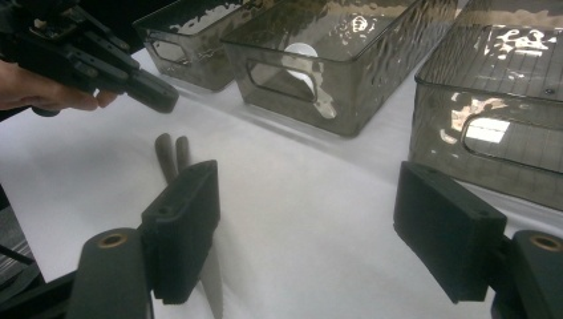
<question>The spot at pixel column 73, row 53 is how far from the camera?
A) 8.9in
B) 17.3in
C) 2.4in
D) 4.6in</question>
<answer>A) 8.9in</answer>
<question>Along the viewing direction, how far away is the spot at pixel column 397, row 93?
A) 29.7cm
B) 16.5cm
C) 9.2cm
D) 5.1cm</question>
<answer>A) 29.7cm</answer>
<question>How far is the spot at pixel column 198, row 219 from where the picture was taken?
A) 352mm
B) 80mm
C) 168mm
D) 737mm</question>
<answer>B) 80mm</answer>
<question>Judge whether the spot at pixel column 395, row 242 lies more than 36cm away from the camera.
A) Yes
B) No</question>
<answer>B) No</answer>
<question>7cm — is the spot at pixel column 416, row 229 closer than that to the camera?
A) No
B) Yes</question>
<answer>A) No</answer>
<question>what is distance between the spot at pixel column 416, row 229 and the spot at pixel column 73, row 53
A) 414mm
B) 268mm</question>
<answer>B) 268mm</answer>
